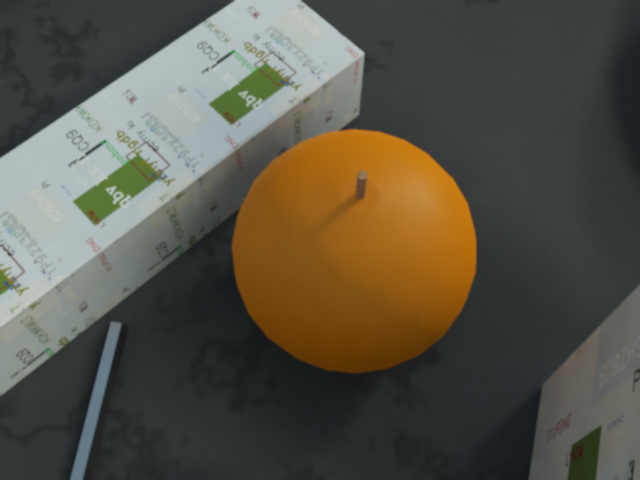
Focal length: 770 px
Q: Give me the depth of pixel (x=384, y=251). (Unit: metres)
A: 0.193 m
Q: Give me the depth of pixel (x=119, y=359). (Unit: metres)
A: 0.241 m
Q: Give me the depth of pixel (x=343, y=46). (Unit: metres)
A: 0.256 m
